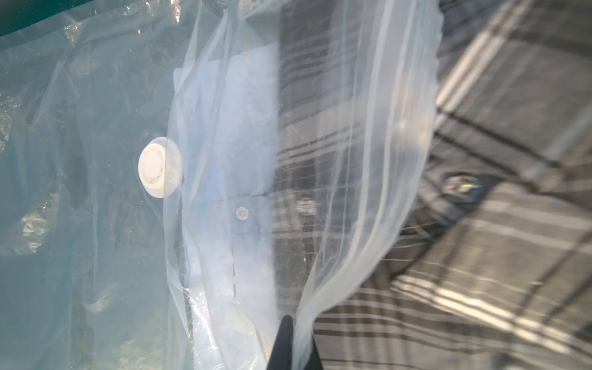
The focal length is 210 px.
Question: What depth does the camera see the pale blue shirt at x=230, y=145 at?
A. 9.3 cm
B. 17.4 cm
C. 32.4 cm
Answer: B

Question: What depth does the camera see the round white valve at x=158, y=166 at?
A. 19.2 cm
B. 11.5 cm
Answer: A

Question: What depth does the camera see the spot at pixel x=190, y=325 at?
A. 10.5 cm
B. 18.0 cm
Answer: B

